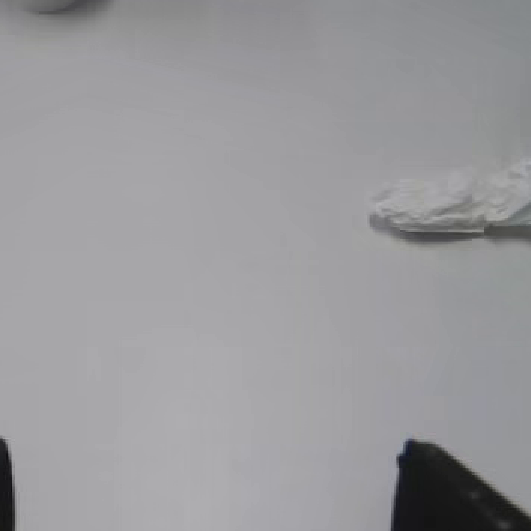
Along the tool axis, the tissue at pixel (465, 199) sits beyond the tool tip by 30.4 cm.
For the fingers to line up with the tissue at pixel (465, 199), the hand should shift 14.9 cm right.
